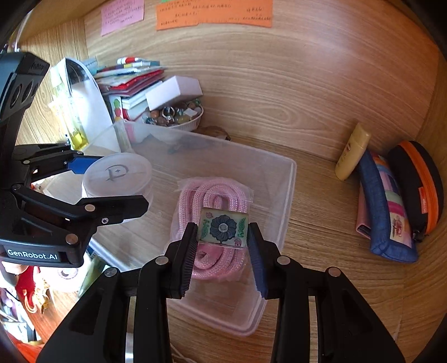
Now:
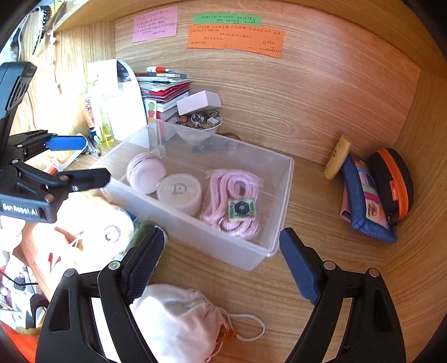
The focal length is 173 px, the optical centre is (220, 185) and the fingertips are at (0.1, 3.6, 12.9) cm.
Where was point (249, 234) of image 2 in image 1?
[230, 272]
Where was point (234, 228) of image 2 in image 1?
[211, 267]
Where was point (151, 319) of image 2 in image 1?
out of view
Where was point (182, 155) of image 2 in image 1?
[155, 159]
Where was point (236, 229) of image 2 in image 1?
[213, 267]
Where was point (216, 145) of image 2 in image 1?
[197, 143]
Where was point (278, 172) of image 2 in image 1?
[276, 176]
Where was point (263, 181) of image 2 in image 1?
[253, 192]
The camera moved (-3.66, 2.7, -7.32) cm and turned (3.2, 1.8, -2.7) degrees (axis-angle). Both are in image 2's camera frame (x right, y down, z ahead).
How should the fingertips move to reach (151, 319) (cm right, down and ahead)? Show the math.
In image 1: out of view, so can't triangulate
Estimated depth ≈ 11.5 cm
Right of the camera ≈ -6.4 cm
Down from the camera ≈ 12.5 cm
From the fingertips = (right, down, depth) - fingertips = (-6.4, 12.5, 11.5) - (0.1, 3.6, 12.9) = (-6.5, 8.9, -1.4) cm
Between the fingers? no
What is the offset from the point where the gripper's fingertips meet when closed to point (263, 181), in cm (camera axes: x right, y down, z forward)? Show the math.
In image 1: (253, 192)
Lens distortion: small
With the camera's turn undone = (253, 192) rotated by (-3.2, -1.8, 2.7) degrees = (247, 203)
Shift in y = 203 - 181 = 22 px
Pixels from centre = 203 - 185 = 18 px
Depth = (focal length * move down - pixels from centre * move ahead) / shift = (173 * 2.7 - 18 * (-7.32)) / 22 = (467.1 - (-131.76)) / 22 = 598.86 / 22 = 27.2 cm
Right of the camera = (x - centre x) * depth / focal length = (263 - 220) * 27.2 / 173 = 6.8 cm
Down from the camera = (y - centre y) * depth / focal length = (181 - 185) * 27.2 / 173 = -0.6 cm
From the fingertips = (right, down, depth) - fingertips = (6.8, -0.6, 27.2) - (0.1, 3.6, 12.9) = (6.7, -4.2, 14.3) cm
Between the fingers? no
